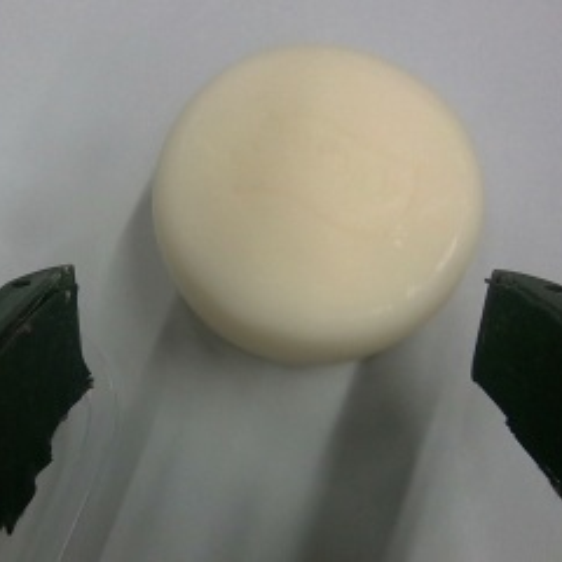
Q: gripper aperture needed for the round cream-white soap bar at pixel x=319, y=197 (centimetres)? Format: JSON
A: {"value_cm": 6.2}
